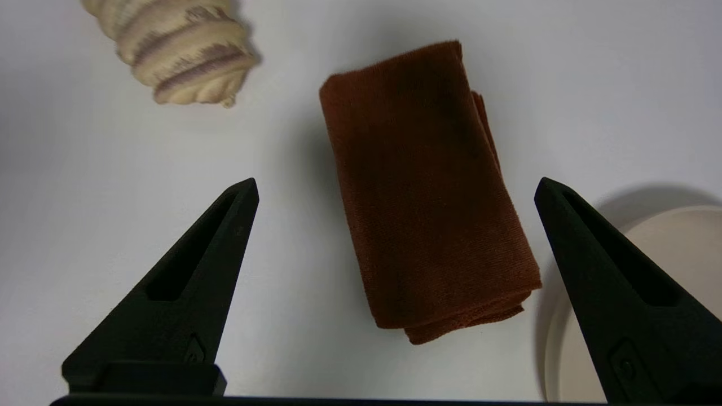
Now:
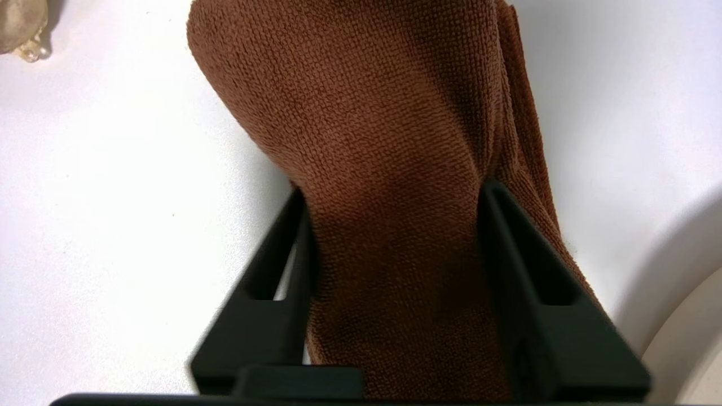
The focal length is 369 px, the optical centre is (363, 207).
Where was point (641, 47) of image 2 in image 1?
[548, 126]
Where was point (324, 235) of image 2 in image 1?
[378, 211]
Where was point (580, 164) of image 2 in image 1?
[517, 190]
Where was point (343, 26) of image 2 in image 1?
[392, 107]
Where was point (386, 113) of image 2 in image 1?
[412, 150]
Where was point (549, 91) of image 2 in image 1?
[497, 147]
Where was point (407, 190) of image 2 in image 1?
[422, 189]
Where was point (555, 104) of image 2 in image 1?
[501, 155]
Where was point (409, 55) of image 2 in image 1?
[423, 123]
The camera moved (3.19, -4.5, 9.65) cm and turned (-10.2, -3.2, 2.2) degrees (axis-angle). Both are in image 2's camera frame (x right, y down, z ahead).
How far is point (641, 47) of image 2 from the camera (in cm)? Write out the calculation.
In image 1: (548, 126)
Lens distortion: small
With the camera's turn undone = (548, 126) rotated by (10.2, 3.2, -2.2) degrees = (582, 41)
Parallax in x = 582 - 641 = -59 px
Pixels from centre = 582 - 363 = 219 px
Depth = (focal length * move right - pixels from centre * move ahead) / parallax = (369 * 3.19 - 219 * 9.65) / (-59) = (1177.11 - 2113.35) / (-59) = -936.24 / (-59) = 15.9 cm
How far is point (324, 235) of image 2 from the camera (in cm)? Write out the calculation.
In image 1: (378, 211)
Lens distortion: small
With the camera's turn undone = (378, 211) rotated by (10.2, 3.2, -2.2) degrees = (398, 144)
Parallax in y = 144 - 235 = -91 px
Pixels from centre = 144 - 207 = -63 px
Depth = (focal length * move down - pixels from centre * move ahead) / parallax = (369 * (-4.5) - (-63) * 9.65) / (-91) = (-1660.5 - (-607.95)) / (-91) = -1052.55 / (-91) = 11.6 cm
